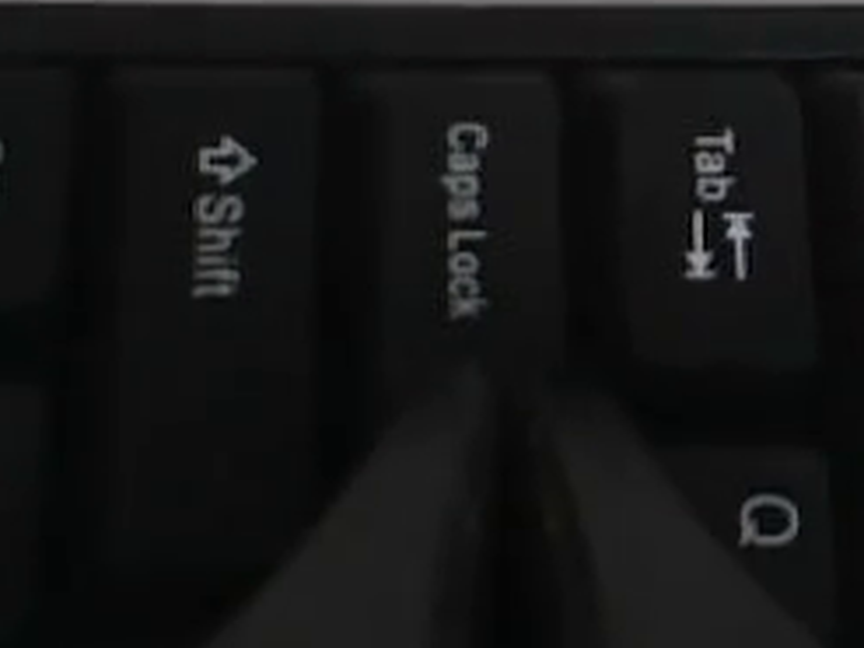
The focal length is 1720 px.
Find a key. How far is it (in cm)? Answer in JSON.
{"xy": [211, 274], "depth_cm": 12.9}
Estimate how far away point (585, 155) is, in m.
0.135
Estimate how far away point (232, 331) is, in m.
0.128
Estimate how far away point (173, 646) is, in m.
0.122
